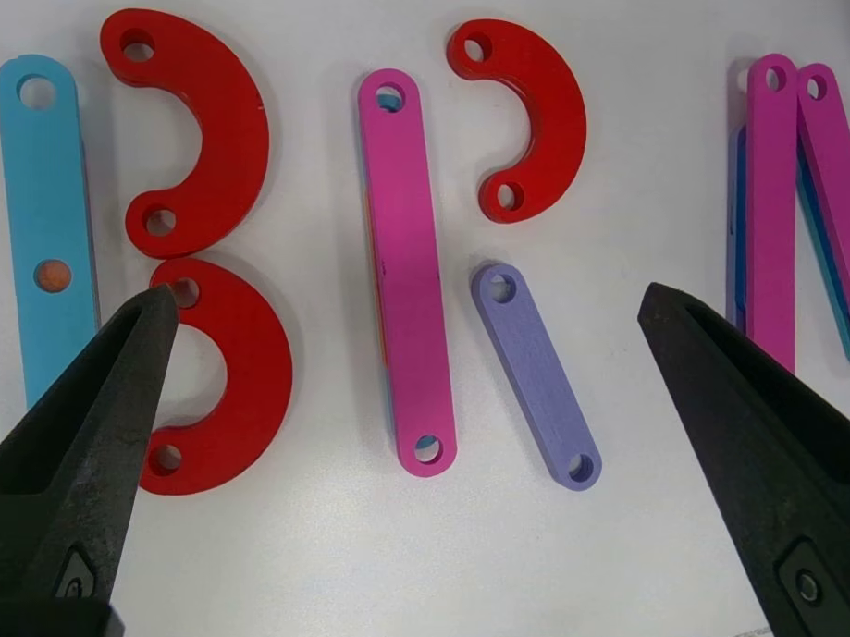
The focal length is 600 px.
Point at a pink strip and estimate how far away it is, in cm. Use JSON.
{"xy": [404, 268], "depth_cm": 19.5}
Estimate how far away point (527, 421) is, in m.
0.215
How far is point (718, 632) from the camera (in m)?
0.236
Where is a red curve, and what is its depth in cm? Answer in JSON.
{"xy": [535, 111], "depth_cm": 20.7}
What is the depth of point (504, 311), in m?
0.205
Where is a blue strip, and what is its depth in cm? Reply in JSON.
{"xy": [45, 231], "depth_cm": 16.5}
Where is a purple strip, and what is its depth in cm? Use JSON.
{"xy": [535, 369], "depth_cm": 20.8}
